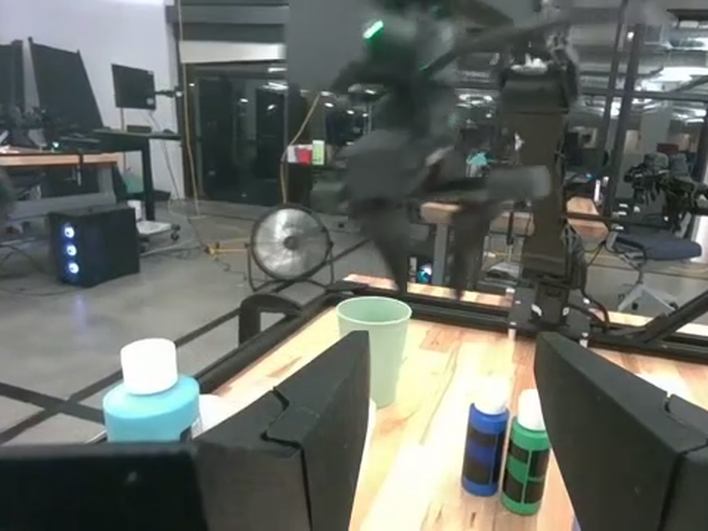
Tell me the gap between the fingertips and the blue bottle at [151, 404].
[A] 227 mm [B] 62 mm [C] 119 mm
A
displacement to the green bottle at [528, 447], fingertip origin, gripper axes
[A] left 72 mm; down 201 mm; forward 206 mm [B] left 72 mm; up 201 mm; forward 206 mm [C] right 72 mm; up 201 mm; forward 206 mm [D] right 72 mm; down 201 mm; forward 206 mm
D
